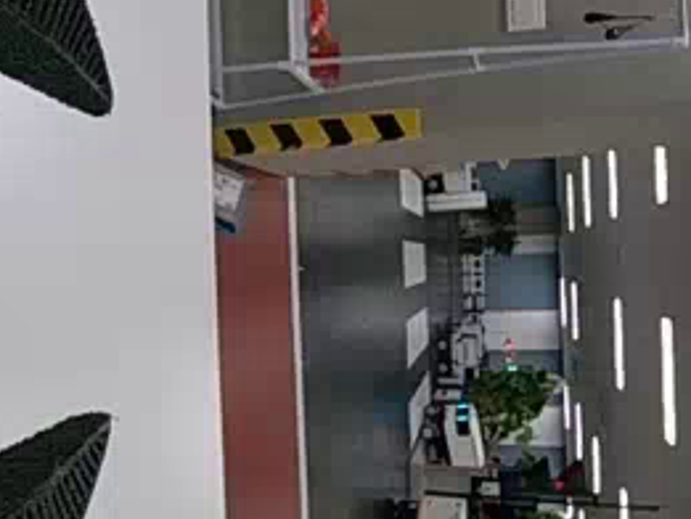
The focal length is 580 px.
Query: Is it the case that the spot at [687, 165] is closer to the camera than the spot at [281, 464]?
A: Yes
B: No
Result: B
Query: From the spot at [687, 165], how far is the spot at [461, 509]?
A: 12 feet
B: 9 feet
Result: A
Query: Is it the spot at [401, 14] or the spot at [461, 509] that's farther from the camera?
A: the spot at [461, 509]
B: the spot at [401, 14]
Result: A
Query: Can you tell how far the spot at [530, 329] is from the camera?
A: 31 feet
B: 19 feet
C: 52 feet
D: 11 feet
Result: A
Query: From the camera, how far is the spot at [424, 30]?
A: 13 feet
B: 6 feet
Result: B
Query: How far into the scene is the spot at [668, 191], counting from the camera?
A: 69 feet
B: 19 feet
C: 36 feet
D: 133 feet
Result: B
Query: Please estimate how far the spot at [401, 14] lies from the spot at [530, 329].
A: 27 feet
B: 43 feet
Result: A
